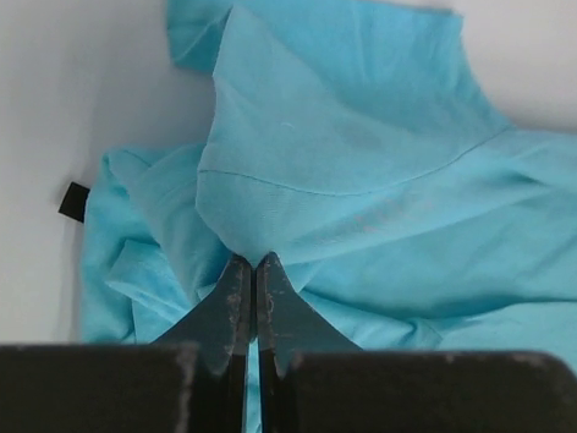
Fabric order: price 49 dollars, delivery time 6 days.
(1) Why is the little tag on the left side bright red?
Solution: It isn't red; it's black.
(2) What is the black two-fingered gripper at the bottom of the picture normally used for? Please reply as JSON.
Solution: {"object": "gripper", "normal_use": "grasping and moving objects"}
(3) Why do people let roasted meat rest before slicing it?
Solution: Resting helps the meat hold on to its juices when it is cut.
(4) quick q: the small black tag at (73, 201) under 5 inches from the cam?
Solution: no
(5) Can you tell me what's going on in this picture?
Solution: A black gripper is pinching a rumpled light blue-teal piece of fabric that lies on a pale surface.
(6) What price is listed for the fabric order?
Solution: 49 dollars
